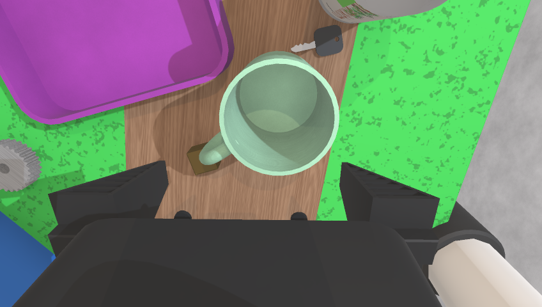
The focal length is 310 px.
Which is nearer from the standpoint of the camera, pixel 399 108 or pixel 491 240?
pixel 399 108

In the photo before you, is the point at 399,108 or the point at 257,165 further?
the point at 399,108

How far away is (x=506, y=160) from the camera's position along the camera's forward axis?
2.121 ft

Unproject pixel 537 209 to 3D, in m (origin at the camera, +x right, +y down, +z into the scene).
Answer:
(0.481, 0.101, 0.563)

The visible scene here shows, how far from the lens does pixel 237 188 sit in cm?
32.3

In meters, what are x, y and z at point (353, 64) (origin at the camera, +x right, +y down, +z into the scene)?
(0.073, -0.080, 0.278)

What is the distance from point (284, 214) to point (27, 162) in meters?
0.258

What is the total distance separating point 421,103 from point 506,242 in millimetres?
521

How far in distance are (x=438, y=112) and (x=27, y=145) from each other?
0.401 metres

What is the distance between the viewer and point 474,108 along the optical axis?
29.0cm

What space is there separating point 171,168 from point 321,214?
0.536 feet

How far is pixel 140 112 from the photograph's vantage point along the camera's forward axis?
0.296 m

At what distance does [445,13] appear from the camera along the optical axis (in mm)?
262

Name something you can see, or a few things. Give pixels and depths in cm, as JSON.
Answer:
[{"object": "key", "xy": [324, 41], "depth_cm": 26.8}, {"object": "mug", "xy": [275, 116], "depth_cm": 29.1}, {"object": "gear", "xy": [17, 165], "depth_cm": 30.1}, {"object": "block", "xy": [196, 162], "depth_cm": 28.9}]

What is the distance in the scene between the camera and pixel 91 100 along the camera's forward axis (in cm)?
29.0

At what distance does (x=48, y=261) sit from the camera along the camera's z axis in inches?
13.68

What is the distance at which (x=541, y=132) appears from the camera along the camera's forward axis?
0.572 metres

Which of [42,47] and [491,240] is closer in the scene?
[42,47]
